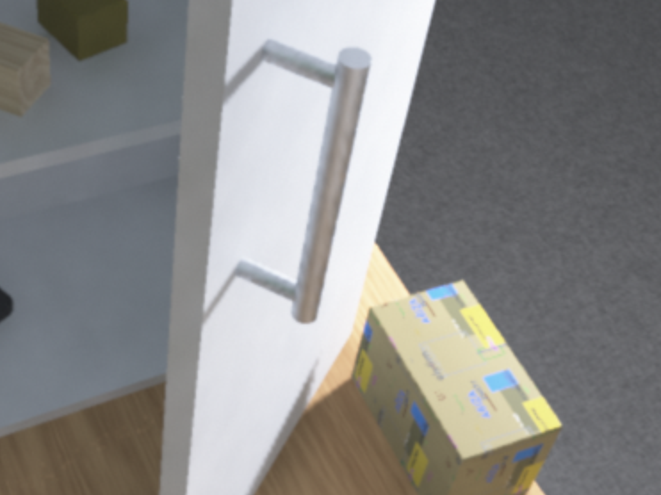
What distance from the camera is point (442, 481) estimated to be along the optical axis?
0.666m

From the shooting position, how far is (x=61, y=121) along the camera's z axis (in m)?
0.555

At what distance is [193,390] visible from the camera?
1.496 ft

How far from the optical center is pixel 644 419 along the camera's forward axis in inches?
68.75

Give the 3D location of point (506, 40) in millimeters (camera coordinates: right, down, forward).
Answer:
(372, -439, 2376)

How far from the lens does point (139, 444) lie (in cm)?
69.9

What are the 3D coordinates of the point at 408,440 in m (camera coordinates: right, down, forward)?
(0.049, 0.120, 0.696)

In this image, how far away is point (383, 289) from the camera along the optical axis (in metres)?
0.817

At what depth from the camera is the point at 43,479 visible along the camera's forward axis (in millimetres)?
673

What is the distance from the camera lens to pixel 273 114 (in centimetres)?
39.8

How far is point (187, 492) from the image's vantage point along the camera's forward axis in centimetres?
51.6
